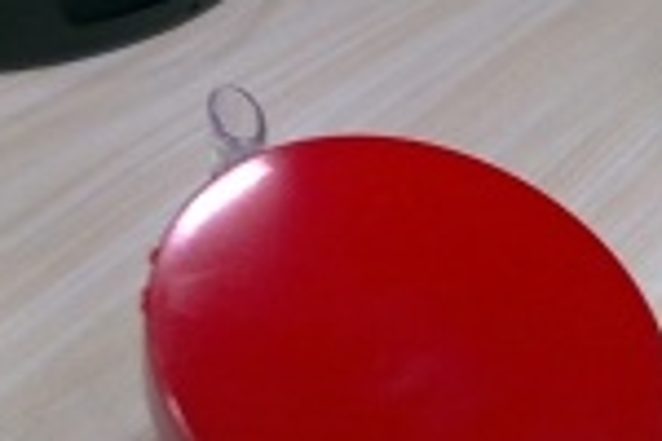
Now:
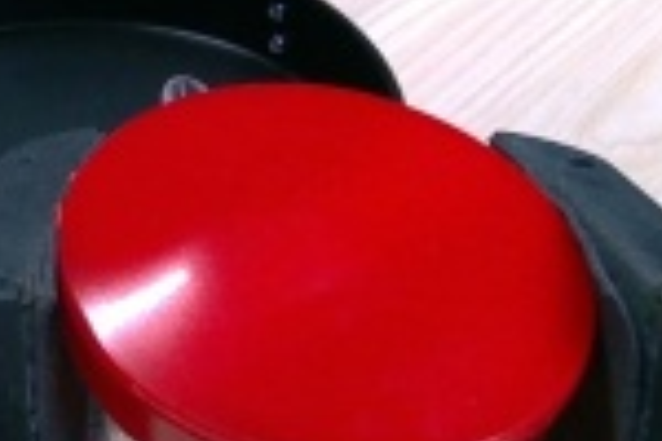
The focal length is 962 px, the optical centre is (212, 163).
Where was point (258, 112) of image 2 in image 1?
moved
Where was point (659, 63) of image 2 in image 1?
out of view
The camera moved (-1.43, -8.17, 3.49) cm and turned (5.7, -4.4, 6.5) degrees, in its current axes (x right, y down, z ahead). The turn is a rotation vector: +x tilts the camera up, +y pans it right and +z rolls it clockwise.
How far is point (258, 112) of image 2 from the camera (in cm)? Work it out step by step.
In image 1: it moved, so can't triangulate
Depth by eye ≈ 9.7 cm
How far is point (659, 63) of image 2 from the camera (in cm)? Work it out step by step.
In image 1: out of view, so can't triangulate
Depth by eye ≈ 38.5 cm
